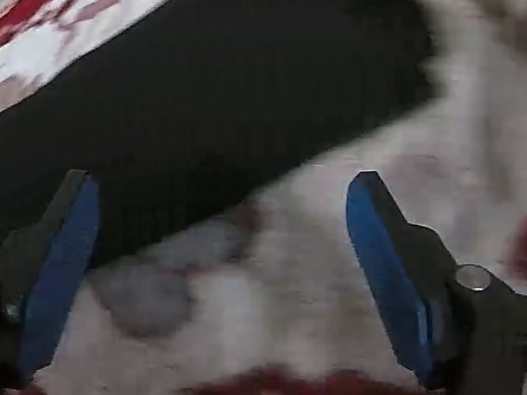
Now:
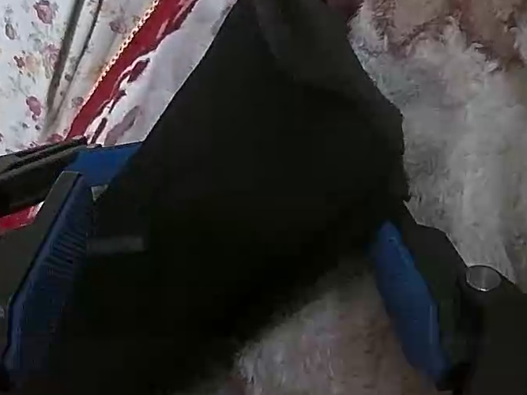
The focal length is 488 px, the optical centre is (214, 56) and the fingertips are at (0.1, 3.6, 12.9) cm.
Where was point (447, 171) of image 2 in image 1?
[439, 74]
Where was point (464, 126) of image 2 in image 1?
[453, 48]
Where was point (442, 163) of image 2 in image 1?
[435, 68]
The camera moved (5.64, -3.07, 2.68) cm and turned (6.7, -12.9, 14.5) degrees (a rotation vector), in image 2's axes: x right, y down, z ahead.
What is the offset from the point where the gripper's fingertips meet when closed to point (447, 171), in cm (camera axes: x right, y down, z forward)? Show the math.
In image 1: (439, 74)
Lens distortion: large, but it mostly cancels out here
With the camera's turn undone = (439, 74) rotated by (-6.7, 12.9, -14.5) degrees = (595, 57)
Shift in x = 595 - 447 = 148 px
Pixels from centre = 595 - 214 = 381 px
Depth = (focal length * move right - pixels from centre * move ahead) / shift = (488 * 5.64 - 381 * 2.68) / 148 = (2752.32 - 1021.08) / 148 = 1731.24 / 148 = 11.7 cm
Right of the camera ≈ 6.2 cm
Down from the camera ≈ 3.1 cm
From the fingertips = (right, down, depth) - fingertips = (6.2, 3.1, 11.7) - (0.1, 3.6, 12.9) = (6.1, -0.5, -1.2) cm
Between the fingers? no
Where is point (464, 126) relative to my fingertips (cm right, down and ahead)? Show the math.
In image 1: (453, 48)
Lens distortion: large, but it mostly cancels out here
With the camera's turn undone = (453, 48) rotated by (-6.7, 12.9, -14.5) degrees = (603, 24)
Shift in x = 603 - 464 = 139 px
Pixels from centre = 603 - 214 = 389 px
Depth = (focal length * move right - pixels from centre * move ahead) / shift = (488 * 5.64 - 389 * 2.68) / 139 = (2752.32 - 1042.52) / 139 = 1709.8 / 139 = 12.3 cm
Right of the camera ≈ 7.0 cm
Down from the camera ≈ 2.0 cm
From the fingertips = (right, down, depth) - fingertips = (7.0, 2.0, 12.3) - (0.1, 3.6, 12.9) = (6.9, -1.6, -0.6) cm
Between the fingers? no
